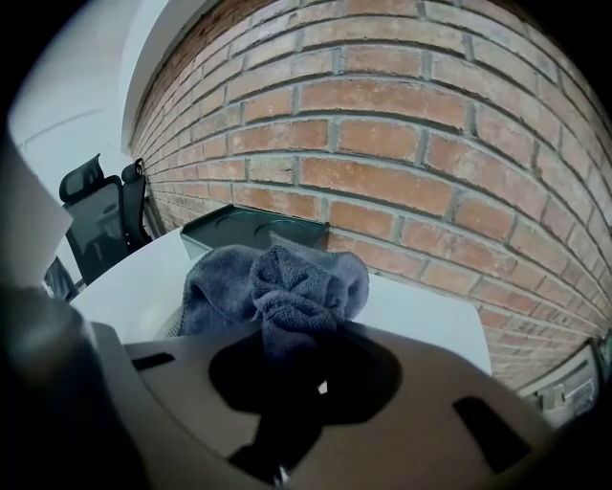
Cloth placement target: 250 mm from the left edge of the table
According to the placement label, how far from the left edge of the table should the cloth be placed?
250 mm

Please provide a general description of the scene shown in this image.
A gripper is positioned at a pale table on which a bunched cloth and a dark green tray-like object rest. A brick wall curves behind the table because of the wide-angle lens, and office chairs are visible on the left.

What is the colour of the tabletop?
White

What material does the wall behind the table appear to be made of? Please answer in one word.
Brick

Can you see whether the bunched dark blue cloth at pixel (286, 283) or the point at pixel (250, 229) is farther from the camera?
The point at pixel (250, 229) lies farther out.

Tell which is farther away: the spot at (326, 308) or the spot at (292, 159).
The spot at (292, 159), by depth.

